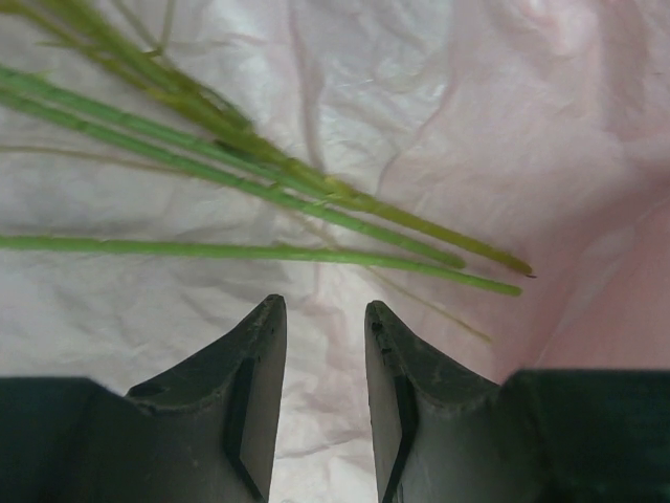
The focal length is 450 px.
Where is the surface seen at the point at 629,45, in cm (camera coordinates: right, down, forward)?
(12.0, -8.3, 18.3)

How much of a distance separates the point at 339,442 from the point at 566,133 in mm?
186

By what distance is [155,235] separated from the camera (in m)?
0.156

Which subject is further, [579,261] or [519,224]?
[579,261]

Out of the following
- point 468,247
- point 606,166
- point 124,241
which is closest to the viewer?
point 124,241

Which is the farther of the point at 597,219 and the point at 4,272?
the point at 597,219

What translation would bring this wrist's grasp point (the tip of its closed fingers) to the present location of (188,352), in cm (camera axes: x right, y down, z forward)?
(-5.4, 2.1, 2.8)

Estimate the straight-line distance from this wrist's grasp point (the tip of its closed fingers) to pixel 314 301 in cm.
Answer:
4.5

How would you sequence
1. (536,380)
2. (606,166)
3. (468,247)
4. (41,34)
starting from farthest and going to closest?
(606,166) → (468,247) → (41,34) → (536,380)

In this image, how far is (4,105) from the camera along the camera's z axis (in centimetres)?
12.8

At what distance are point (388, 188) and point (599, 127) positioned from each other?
0.117 m

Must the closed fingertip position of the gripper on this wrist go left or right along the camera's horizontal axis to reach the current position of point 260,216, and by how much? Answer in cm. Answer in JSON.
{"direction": "left", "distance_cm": 2.4}

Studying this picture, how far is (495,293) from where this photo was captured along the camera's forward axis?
237 millimetres

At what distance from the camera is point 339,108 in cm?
16.6

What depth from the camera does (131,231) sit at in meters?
0.153

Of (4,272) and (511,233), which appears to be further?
(511,233)

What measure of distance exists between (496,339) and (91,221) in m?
0.205

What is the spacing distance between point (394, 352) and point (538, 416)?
62 millimetres

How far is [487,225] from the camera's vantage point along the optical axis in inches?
8.55

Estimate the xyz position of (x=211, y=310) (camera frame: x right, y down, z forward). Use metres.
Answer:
(-0.048, 0.023, 0.176)

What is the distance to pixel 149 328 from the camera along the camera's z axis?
16.7 cm

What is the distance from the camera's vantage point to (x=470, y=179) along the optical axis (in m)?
0.202

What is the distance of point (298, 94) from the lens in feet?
0.524

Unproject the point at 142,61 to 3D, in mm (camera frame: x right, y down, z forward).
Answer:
(-58, -58, 136)

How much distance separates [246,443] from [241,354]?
0.019 m

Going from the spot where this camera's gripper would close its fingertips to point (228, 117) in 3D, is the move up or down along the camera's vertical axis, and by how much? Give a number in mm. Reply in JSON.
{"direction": "up", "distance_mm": 63}

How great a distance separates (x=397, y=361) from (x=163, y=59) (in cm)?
11.5
